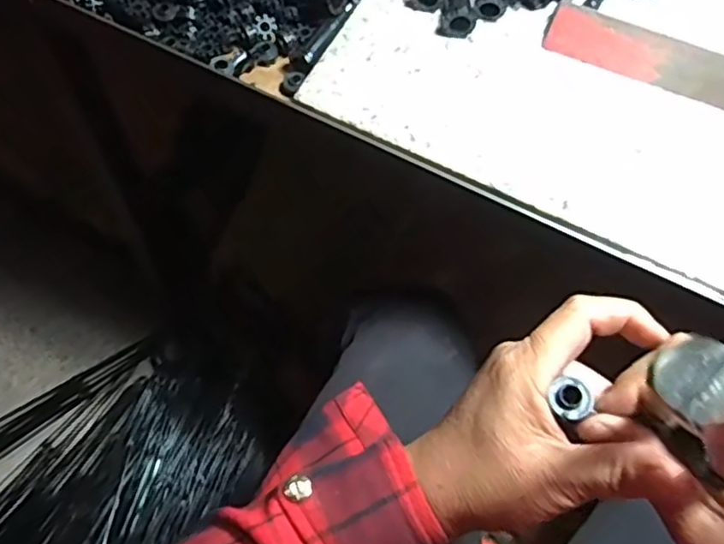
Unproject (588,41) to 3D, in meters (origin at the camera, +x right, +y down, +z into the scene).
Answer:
(0.167, -0.171, 0.490)

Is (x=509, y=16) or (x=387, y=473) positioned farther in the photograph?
(x=509, y=16)

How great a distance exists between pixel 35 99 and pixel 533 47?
1.037 m

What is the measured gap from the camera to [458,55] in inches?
19.23

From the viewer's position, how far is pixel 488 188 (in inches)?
17.59

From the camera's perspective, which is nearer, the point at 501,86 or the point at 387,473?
the point at 387,473

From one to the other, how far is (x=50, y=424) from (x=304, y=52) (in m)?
0.941

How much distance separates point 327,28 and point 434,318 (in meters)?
0.272

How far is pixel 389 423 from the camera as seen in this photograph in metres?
0.533

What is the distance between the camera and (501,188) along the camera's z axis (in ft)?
1.462

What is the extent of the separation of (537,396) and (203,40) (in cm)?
37.5

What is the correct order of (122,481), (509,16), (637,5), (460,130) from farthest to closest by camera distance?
1. (122,481)
2. (637,5)
3. (509,16)
4. (460,130)

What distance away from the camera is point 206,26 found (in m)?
0.499

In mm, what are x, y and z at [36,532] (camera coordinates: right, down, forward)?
(-542, 431, 1055)

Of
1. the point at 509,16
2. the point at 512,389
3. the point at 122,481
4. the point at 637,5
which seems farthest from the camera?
the point at 122,481

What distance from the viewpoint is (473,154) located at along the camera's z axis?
1.485 ft

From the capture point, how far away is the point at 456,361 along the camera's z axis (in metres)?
0.584

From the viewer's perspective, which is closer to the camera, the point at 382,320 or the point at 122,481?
the point at 382,320

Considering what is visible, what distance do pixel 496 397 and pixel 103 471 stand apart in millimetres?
937

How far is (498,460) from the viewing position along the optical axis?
0.916 feet

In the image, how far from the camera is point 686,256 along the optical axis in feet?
1.415

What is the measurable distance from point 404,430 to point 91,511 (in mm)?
701

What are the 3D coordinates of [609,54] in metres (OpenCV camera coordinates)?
(0.182, -0.161, 0.490)
